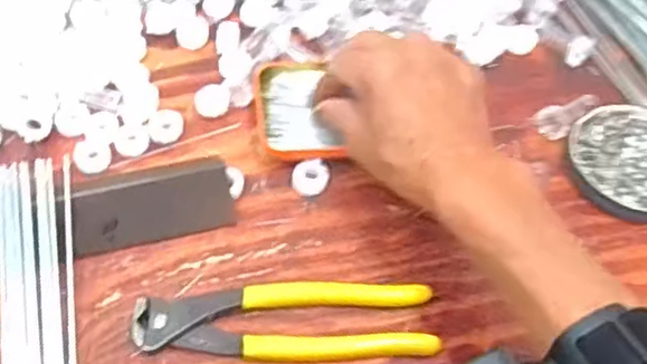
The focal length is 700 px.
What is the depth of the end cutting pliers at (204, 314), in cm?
39.6
